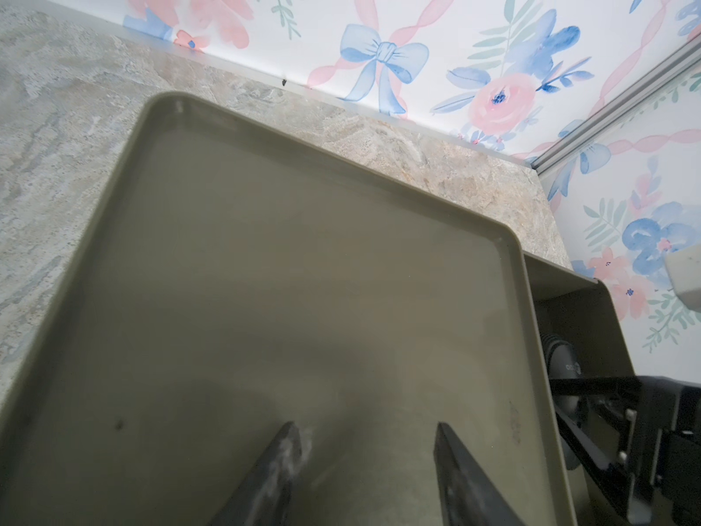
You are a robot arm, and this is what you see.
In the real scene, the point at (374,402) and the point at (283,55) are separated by 472 mm, point to point.
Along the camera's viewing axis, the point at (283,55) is 436 mm out.
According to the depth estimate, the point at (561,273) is 237 mm from the camera.
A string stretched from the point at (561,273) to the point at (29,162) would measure 468 mm.
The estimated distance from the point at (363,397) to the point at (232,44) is 474 mm.
